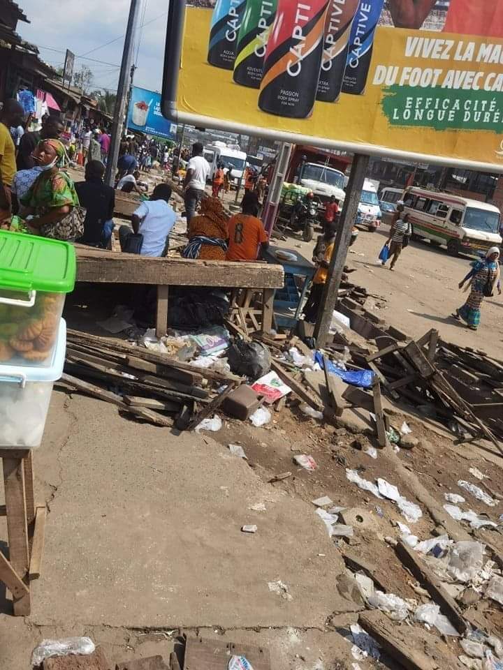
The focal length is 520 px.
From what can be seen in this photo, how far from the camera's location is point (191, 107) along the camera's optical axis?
5.63 metres

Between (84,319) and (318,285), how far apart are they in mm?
3753

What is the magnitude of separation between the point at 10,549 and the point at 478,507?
4.18 m

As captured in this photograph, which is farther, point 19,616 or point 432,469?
point 432,469

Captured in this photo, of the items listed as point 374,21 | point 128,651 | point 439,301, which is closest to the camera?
point 128,651

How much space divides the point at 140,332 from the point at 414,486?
3.41 meters

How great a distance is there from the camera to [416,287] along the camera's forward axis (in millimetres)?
14859

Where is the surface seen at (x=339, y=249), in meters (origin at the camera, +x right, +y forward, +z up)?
(1.15, 6.73, 1.12)

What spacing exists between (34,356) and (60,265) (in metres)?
0.38

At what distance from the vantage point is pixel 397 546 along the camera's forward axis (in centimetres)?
392

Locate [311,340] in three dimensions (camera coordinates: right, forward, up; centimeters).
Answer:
(85, 723, -7)

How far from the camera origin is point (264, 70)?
5.73m

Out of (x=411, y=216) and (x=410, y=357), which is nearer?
(x=410, y=357)

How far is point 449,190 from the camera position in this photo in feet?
145

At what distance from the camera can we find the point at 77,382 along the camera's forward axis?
4.69m

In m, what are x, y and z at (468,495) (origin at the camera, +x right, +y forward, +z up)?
(2.13, 5.06, -1.58)

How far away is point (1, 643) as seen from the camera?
242 centimetres

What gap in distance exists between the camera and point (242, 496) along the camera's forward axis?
395 centimetres

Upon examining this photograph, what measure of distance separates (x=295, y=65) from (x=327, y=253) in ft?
9.68

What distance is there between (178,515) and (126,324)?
3.10 metres

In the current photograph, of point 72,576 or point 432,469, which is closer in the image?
point 72,576

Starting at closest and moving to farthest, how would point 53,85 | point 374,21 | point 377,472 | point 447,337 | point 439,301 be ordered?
1. point 377,472
2. point 374,21
3. point 447,337
4. point 439,301
5. point 53,85

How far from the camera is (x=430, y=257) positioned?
21891 mm
